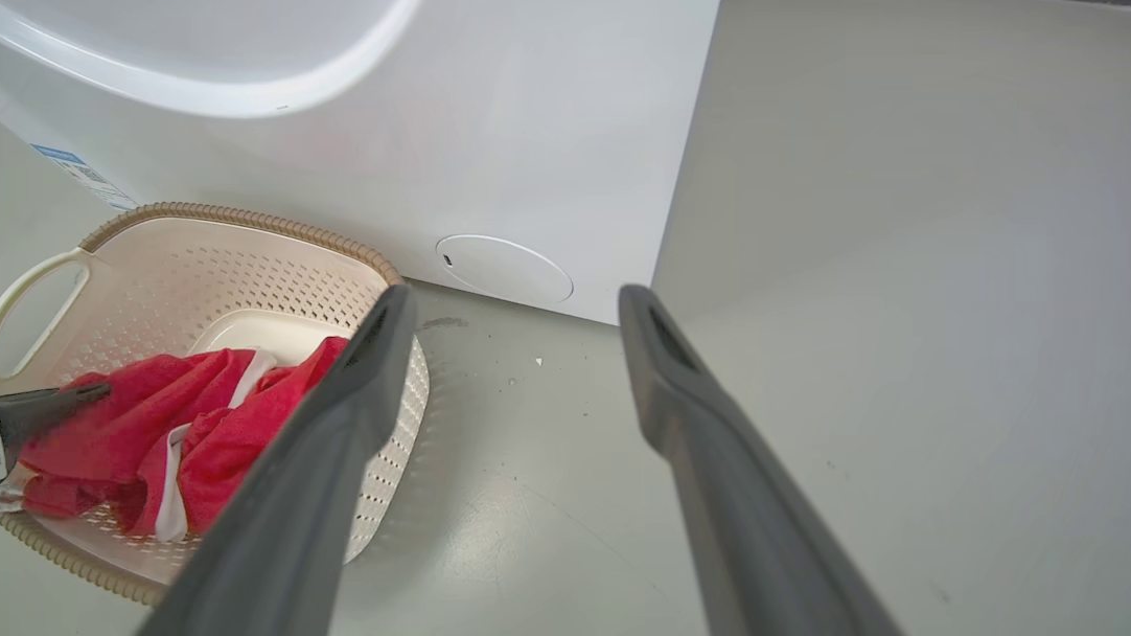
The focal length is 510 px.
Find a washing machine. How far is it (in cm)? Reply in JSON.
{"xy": [469, 87], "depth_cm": 25.8}
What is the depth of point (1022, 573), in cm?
34.8
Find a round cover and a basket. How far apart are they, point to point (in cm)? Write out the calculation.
Round cover: at (503, 267), depth ≈ 42.2 cm
Basket: at (260, 287), depth ≈ 50.7 cm
Offset in the image plane ≈ 24.2 cm
Depth offset = 50.7 − 42.2 = 8.5 cm
Total distance = √(offset in the image plane² + depth offset²) = √(24.2² + 8.5²) = 25.6 cm
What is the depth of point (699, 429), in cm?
7.6
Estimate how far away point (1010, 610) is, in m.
0.34
